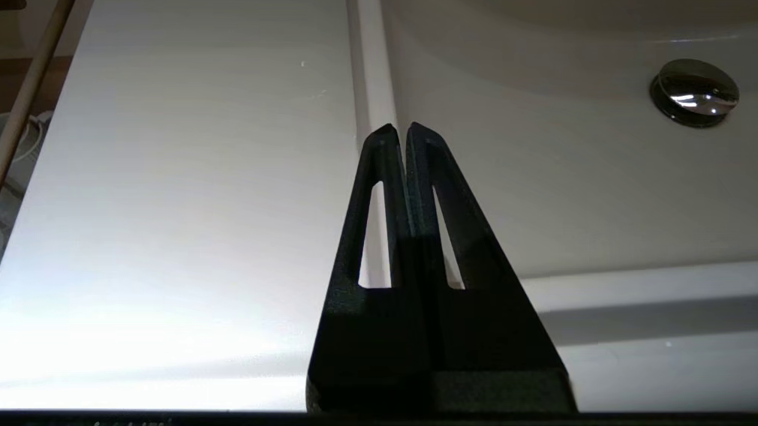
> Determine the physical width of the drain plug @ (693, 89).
The width across the drain plug @ (693, 89) works out to 6.9 centimeters.
